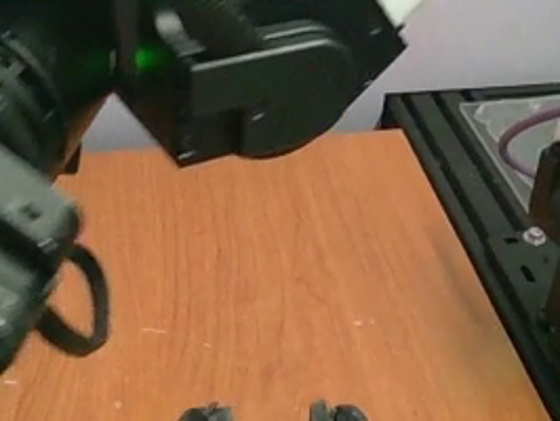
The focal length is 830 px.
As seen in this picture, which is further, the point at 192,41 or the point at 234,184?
the point at 234,184

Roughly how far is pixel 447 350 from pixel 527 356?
0.164 feet

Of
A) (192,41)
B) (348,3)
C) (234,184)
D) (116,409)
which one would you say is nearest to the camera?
(192,41)

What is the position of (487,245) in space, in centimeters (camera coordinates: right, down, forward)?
(15.1, 2.5, 60.7)

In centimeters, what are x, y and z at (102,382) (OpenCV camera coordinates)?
(-10.9, 10.4, 50.7)

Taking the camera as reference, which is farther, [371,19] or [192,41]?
[371,19]

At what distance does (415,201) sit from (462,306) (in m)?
0.12

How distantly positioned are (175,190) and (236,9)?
0.46 metres

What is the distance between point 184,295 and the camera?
1.865 feet

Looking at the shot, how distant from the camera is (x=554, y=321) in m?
0.52

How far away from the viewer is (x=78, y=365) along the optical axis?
1.697 ft

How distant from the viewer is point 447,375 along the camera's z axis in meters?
0.52

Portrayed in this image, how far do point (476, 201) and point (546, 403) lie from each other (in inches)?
7.54

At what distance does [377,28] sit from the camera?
24.0 cm

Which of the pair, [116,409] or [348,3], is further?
[116,409]

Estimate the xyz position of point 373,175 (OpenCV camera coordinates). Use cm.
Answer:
(7.7, -2.9, 68.1)

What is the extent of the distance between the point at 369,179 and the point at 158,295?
20.9 cm

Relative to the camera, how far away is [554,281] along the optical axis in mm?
515

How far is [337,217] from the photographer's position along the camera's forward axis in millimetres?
637

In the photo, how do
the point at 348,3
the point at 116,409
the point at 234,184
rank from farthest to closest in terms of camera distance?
1. the point at 234,184
2. the point at 116,409
3. the point at 348,3

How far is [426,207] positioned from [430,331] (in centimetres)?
13.3

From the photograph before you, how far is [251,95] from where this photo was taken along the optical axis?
8.48 inches

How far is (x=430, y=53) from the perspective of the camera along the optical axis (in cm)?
76.0
